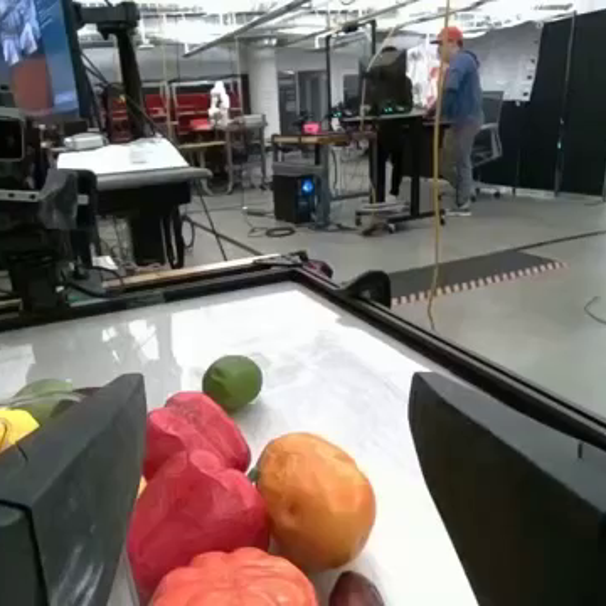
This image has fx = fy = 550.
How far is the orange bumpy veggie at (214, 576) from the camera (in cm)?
23.6
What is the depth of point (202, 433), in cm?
35.1
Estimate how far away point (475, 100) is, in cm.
462.9
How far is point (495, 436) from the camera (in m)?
0.078
